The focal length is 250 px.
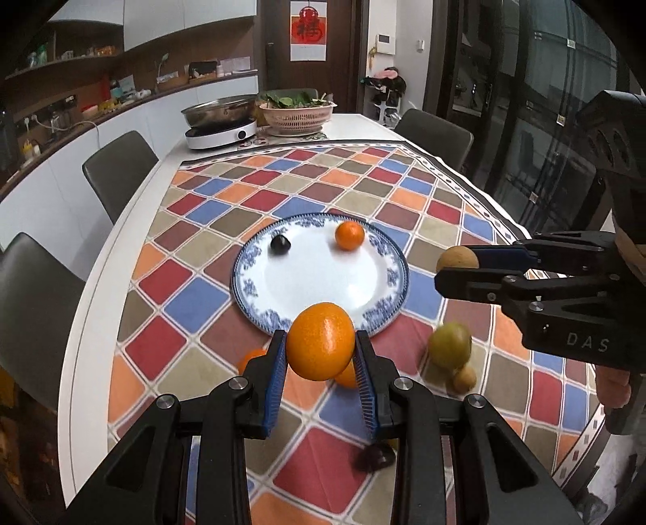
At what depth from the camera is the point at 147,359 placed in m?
0.218

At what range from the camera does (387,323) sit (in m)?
0.247

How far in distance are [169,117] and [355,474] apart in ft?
6.940

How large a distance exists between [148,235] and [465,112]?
2.367 m

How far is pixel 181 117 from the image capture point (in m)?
1.361

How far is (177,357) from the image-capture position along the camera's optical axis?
22.5cm

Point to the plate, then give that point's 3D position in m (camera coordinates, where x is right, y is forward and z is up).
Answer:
[323, 278], at (0.003, 0.302, -0.005)

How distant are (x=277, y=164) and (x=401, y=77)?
1.942m

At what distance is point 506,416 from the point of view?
6.88 inches

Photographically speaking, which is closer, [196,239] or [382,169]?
[196,239]

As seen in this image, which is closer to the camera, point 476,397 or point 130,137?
point 476,397

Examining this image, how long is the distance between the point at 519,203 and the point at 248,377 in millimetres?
1609

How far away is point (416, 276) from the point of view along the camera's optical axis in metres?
0.310

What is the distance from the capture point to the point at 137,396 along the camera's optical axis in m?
0.187

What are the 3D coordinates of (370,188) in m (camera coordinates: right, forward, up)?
(0.100, 0.466, 0.170)

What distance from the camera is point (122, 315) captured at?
0.253 metres

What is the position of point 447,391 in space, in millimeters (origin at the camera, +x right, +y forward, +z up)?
(127, 205, -117)
